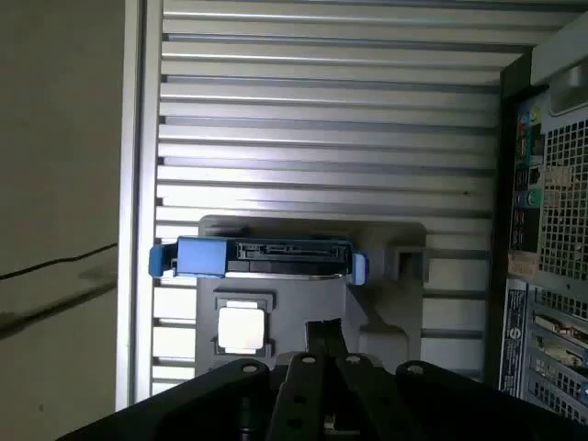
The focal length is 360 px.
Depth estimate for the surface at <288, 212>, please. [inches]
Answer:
Approx. 13.7in
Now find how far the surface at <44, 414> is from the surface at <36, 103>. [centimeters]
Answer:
Approx. 103.7cm
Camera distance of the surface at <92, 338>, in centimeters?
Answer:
Approx. 118.5cm
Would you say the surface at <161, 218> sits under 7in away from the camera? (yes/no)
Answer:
No
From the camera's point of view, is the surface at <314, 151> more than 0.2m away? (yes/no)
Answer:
Yes
